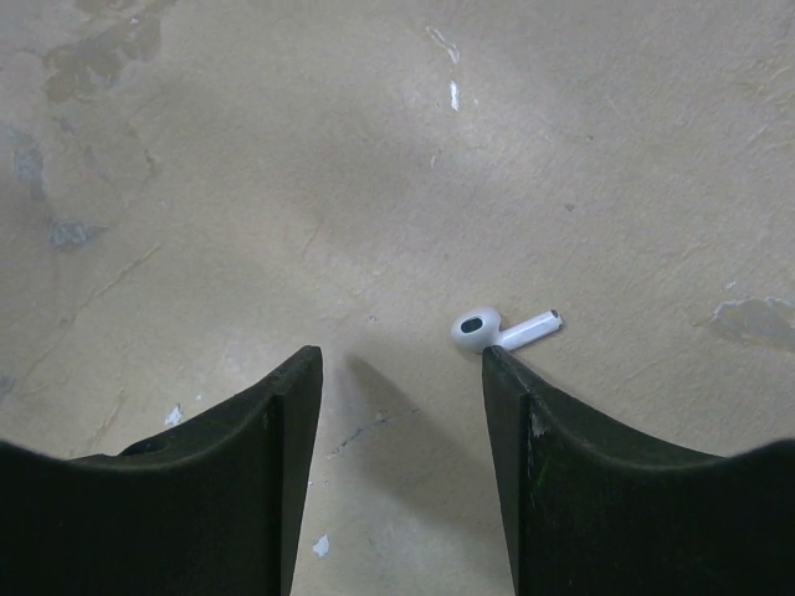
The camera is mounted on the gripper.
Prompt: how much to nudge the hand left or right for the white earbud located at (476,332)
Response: Maybe 2.3 cm right.

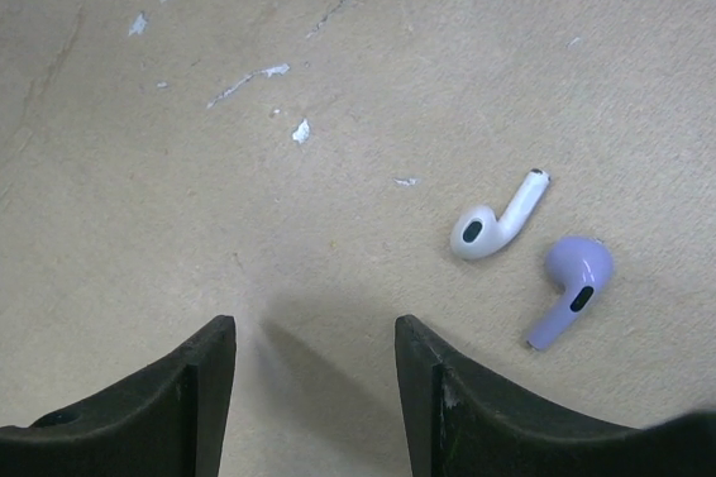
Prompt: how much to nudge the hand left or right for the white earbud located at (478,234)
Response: Maybe 4.7 cm right.

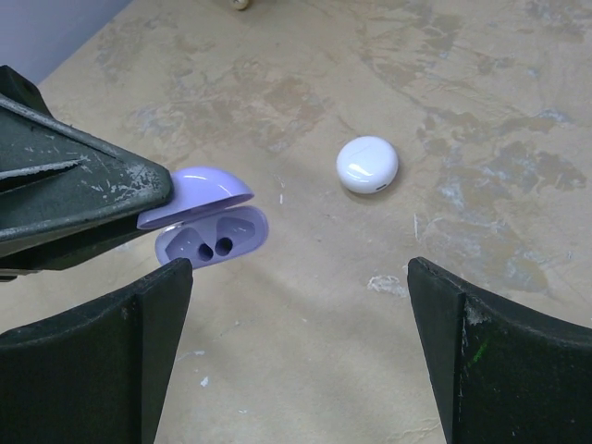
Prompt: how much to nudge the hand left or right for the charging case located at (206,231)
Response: Maybe 3.7 cm left.

